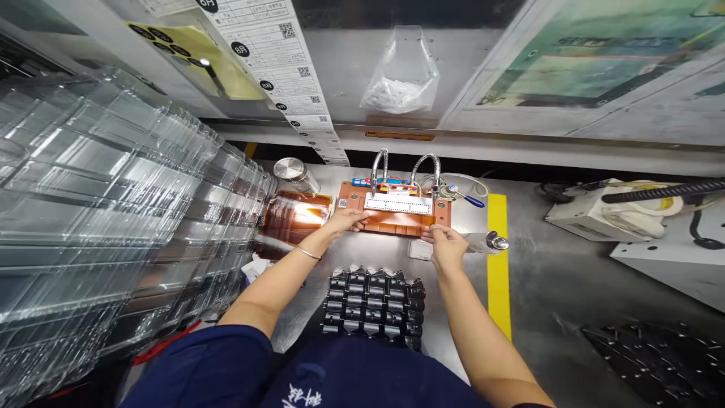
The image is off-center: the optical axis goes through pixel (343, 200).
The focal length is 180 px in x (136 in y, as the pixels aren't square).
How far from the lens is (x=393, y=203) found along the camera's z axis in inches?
17.86

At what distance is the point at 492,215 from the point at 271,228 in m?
0.671

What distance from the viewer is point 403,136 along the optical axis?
1.258ft

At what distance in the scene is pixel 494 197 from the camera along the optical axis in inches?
21.43

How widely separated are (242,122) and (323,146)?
0.684 ft

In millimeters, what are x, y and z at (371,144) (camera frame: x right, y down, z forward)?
(72, -193, 460)

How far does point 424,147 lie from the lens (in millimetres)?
458

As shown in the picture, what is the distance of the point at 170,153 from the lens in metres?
0.268

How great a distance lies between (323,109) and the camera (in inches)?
12.56

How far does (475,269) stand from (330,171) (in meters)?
0.582

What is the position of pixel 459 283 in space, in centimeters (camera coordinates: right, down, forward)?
(21.2, 20.0, 32.6)

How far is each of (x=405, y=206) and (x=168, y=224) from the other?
464 mm

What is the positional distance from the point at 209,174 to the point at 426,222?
49.9 cm

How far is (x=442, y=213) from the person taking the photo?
0.465 meters

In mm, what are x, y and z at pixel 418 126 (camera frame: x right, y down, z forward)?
(141, -185, 333)

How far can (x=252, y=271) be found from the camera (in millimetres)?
479

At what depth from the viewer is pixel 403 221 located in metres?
0.402

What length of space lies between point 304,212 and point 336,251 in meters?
0.240
